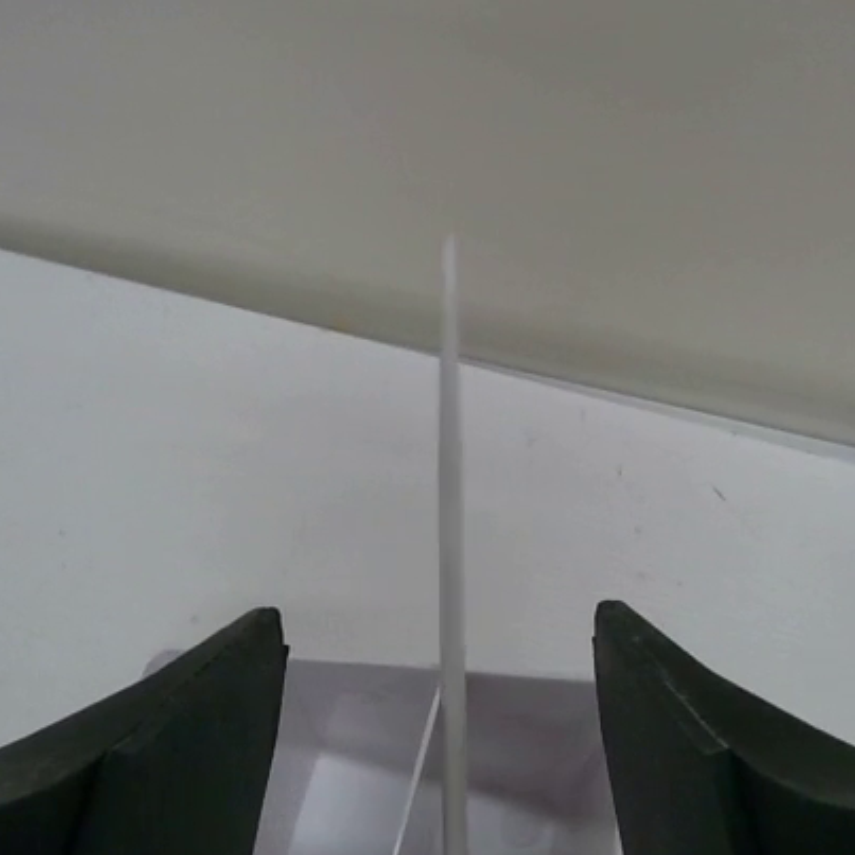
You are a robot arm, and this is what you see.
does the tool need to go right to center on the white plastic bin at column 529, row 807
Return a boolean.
true
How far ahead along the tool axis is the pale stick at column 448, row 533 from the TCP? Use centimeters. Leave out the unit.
14.8
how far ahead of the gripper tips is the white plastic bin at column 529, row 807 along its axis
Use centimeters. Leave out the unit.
3.3
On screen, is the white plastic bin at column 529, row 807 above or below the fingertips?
below
